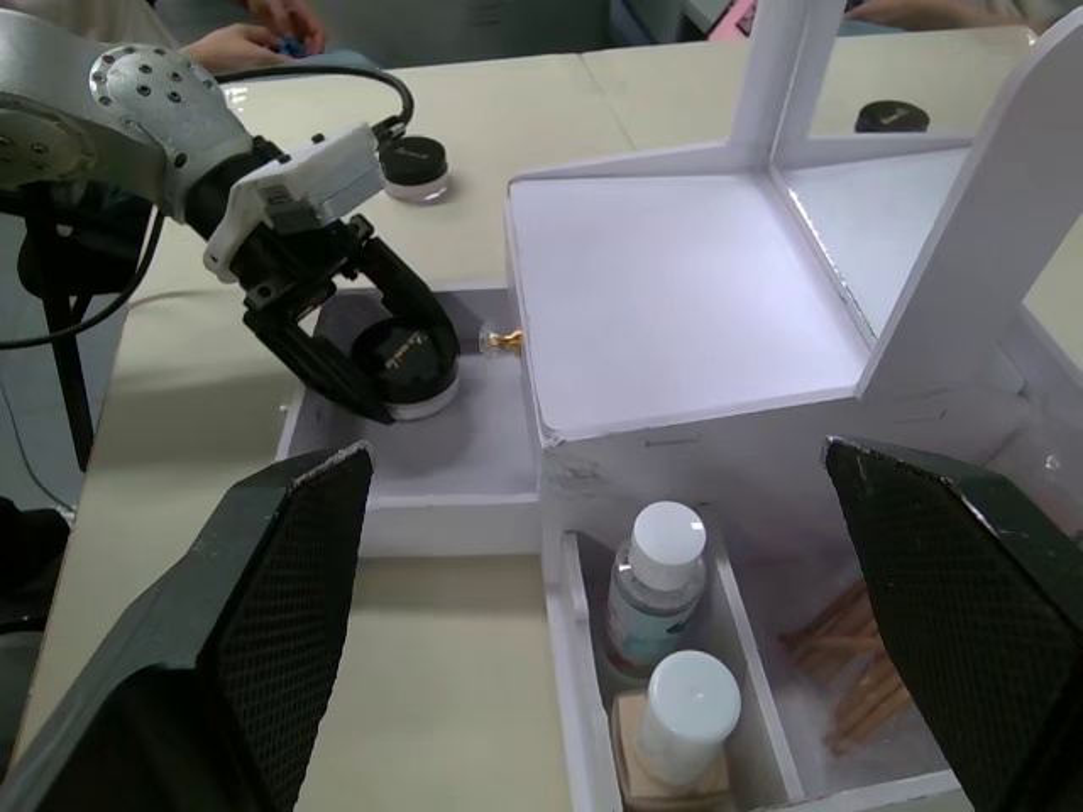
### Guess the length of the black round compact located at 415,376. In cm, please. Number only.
5.6

